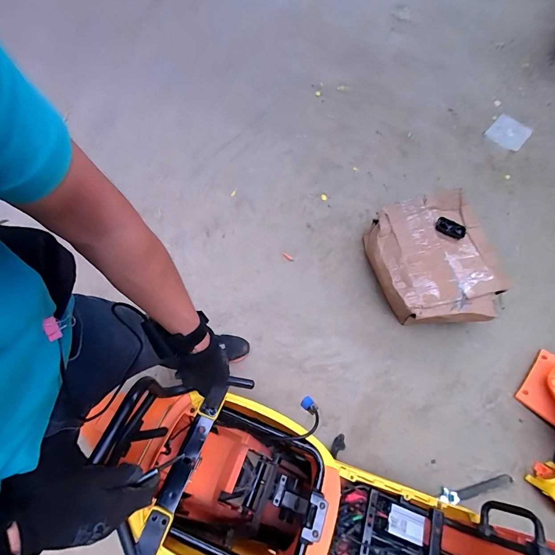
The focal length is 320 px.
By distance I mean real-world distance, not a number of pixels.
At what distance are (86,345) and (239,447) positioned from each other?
575 millimetres

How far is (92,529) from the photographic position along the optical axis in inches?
13.79

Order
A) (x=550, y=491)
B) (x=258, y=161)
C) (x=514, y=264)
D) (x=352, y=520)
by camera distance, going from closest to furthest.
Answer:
(x=352, y=520)
(x=550, y=491)
(x=514, y=264)
(x=258, y=161)

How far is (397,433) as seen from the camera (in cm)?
114.3

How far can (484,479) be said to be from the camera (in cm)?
109.0

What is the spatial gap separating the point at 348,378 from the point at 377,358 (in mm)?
140

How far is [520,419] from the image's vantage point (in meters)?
1.157

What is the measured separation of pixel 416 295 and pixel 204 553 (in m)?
0.936

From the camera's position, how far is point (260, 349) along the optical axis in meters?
1.216

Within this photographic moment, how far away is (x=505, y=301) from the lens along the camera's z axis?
1.287 metres

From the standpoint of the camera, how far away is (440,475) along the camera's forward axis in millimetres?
1089

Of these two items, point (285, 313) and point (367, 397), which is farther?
point (285, 313)

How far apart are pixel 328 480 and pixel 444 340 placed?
2.762 feet

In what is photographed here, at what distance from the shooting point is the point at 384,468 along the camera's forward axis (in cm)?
110.7

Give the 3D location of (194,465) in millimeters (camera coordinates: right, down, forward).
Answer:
(-155, 354, 600)

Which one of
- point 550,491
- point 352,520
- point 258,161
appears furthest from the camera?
point 258,161

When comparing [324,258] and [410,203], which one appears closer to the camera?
[410,203]

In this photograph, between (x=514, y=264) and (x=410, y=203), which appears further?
(x=514, y=264)

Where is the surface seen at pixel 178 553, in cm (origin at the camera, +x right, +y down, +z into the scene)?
(-15.9, 44.5, 51.4)

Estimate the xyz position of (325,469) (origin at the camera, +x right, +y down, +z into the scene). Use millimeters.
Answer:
(91, 365, 606)

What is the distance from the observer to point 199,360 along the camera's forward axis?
0.467 metres

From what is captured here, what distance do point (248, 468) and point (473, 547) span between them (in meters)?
0.624

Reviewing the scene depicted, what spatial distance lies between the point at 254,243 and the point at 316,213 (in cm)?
31.0
